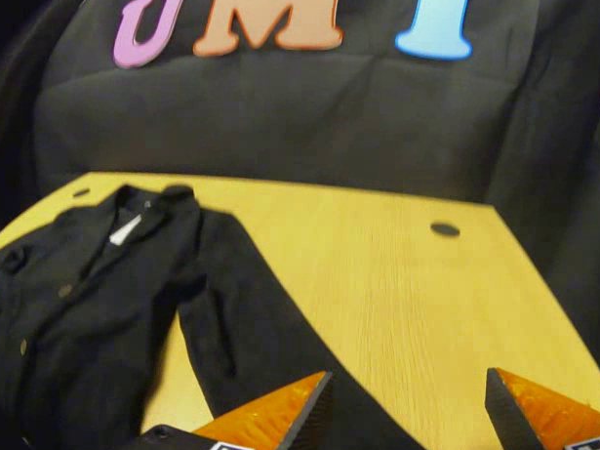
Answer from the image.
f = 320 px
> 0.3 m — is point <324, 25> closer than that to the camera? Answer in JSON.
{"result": false}
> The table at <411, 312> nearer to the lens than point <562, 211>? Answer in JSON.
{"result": true}
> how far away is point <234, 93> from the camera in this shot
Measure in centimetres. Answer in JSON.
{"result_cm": 73.6}
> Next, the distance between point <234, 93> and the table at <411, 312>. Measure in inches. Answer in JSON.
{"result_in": 27.7}
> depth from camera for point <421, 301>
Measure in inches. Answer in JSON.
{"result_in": 12.5}
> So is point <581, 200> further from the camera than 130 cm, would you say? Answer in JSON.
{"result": false}
